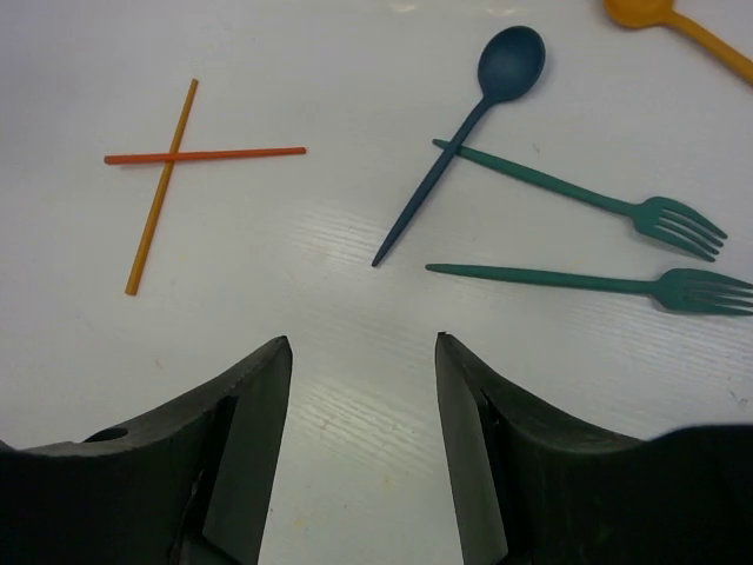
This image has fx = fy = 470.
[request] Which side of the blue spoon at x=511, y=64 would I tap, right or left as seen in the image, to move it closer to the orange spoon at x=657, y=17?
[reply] left
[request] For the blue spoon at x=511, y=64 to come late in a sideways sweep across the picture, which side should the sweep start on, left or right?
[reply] left
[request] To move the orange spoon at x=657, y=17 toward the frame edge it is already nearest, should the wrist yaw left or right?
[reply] left
